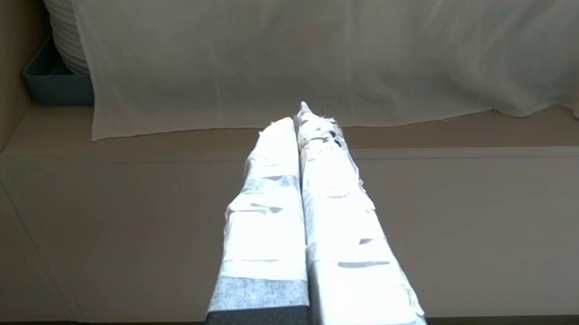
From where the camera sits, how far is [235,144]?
47.8cm

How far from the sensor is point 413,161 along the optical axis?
1.605 ft

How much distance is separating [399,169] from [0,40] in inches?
17.55

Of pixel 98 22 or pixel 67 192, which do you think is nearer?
pixel 98 22

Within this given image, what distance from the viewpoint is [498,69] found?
503mm

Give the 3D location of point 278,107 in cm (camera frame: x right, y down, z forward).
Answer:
(-1.3, -6.1, 50.5)

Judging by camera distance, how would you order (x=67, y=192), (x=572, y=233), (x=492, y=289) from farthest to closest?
(x=492, y=289), (x=572, y=233), (x=67, y=192)

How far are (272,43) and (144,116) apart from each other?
0.532 ft

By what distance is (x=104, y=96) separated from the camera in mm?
492

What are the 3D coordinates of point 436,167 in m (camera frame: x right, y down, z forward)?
(0.156, 0.005, 0.497)

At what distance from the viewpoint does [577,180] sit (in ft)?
1.722

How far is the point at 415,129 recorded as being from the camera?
50.0 centimetres

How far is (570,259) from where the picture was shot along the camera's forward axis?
24.63 inches

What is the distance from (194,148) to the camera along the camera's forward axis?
1.549 feet

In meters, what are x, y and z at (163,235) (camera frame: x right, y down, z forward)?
(-0.155, 0.089, 0.547)

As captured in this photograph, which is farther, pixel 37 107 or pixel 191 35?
pixel 37 107

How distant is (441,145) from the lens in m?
0.483

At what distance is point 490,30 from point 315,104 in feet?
0.649

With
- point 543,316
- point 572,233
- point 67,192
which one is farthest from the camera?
point 543,316

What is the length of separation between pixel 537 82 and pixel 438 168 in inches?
5.96

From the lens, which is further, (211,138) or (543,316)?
(543,316)

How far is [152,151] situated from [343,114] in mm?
212

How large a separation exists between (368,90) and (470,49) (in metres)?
0.114
